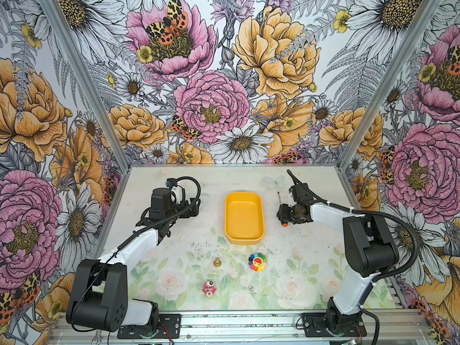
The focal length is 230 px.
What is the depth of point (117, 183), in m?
1.200
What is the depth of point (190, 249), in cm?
93.2
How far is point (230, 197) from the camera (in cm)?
102.8
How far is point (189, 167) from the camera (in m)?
1.256
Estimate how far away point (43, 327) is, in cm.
70.5
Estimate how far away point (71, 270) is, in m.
0.834
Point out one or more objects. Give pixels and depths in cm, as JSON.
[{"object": "pink white small toy", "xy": [208, 289], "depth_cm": 78.8}, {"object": "multicolour round toy", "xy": [257, 262], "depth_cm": 88.5}]
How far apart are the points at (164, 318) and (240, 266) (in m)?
0.316
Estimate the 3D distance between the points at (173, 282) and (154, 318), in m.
0.185
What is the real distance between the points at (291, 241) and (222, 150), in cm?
57.0
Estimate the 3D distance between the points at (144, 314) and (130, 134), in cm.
82.3
